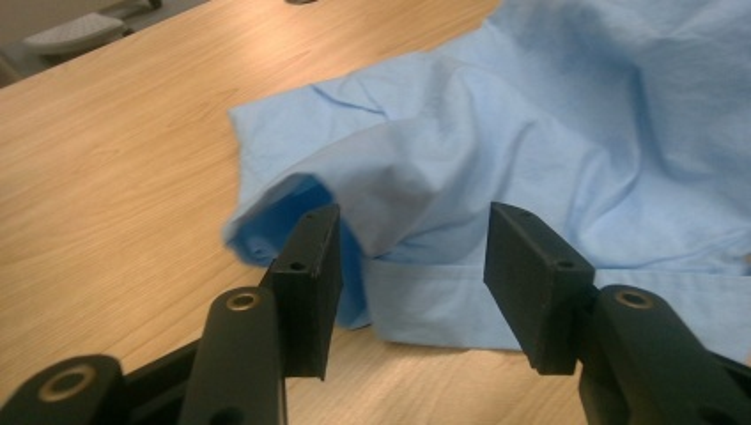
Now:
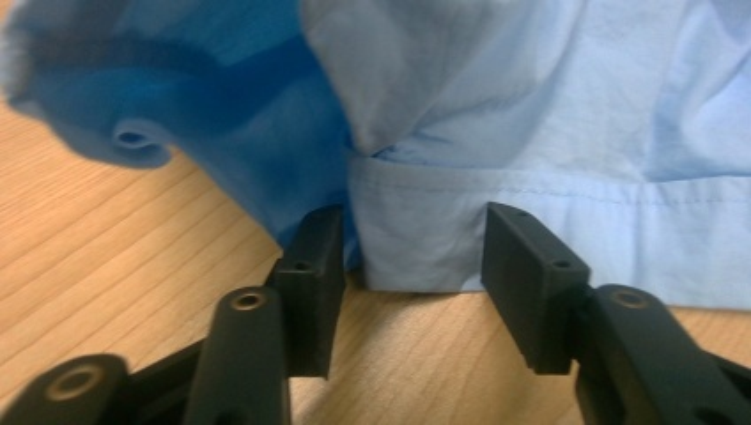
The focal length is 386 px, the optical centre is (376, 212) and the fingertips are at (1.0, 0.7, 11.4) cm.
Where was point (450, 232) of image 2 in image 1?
[426, 305]
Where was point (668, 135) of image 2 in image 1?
[573, 240]
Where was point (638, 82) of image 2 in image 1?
[553, 207]
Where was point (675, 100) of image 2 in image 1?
[580, 216]
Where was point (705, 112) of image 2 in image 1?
[599, 224]
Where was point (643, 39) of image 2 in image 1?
[555, 180]
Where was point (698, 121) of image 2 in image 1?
[594, 230]
